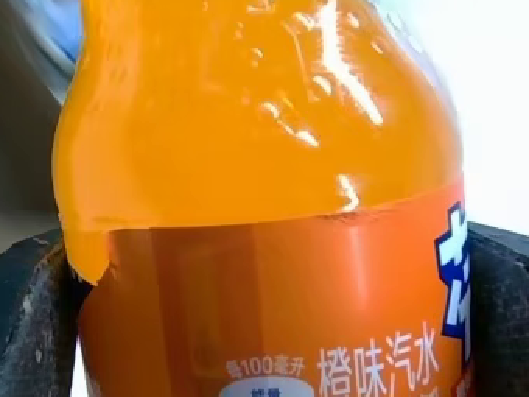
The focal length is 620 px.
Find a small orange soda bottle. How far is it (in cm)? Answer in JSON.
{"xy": [259, 150], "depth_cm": 7.1}
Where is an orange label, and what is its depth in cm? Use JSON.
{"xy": [279, 365], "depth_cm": 6.9}
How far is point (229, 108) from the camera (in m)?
0.072
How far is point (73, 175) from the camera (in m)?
0.083
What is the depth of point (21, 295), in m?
0.075
